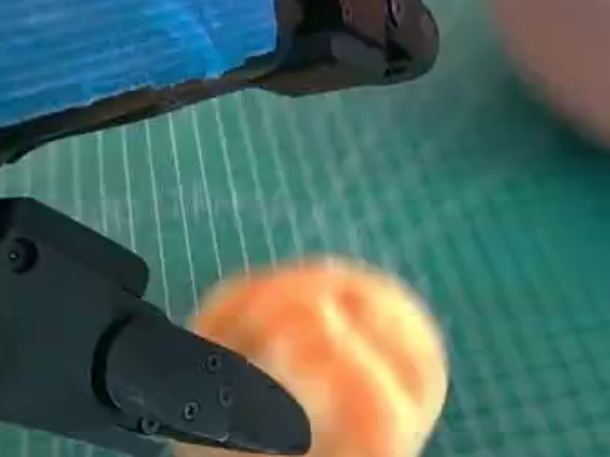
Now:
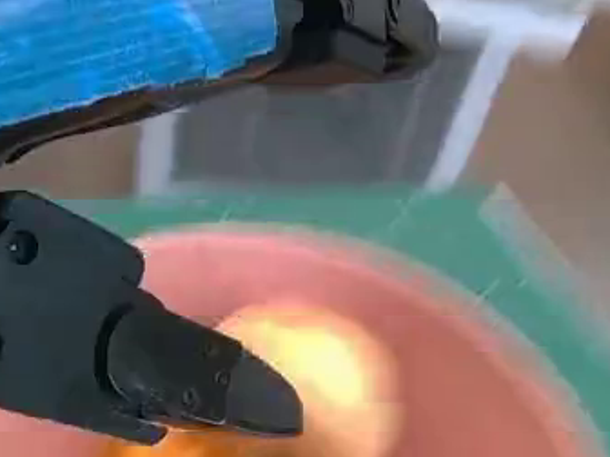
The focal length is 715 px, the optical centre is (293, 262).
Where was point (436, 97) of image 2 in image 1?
out of view
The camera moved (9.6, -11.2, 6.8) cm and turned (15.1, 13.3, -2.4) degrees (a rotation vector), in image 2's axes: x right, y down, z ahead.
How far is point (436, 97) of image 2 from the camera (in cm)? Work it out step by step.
In image 1: out of view, so can't triangulate
Depth by eye ≈ 115.4 cm
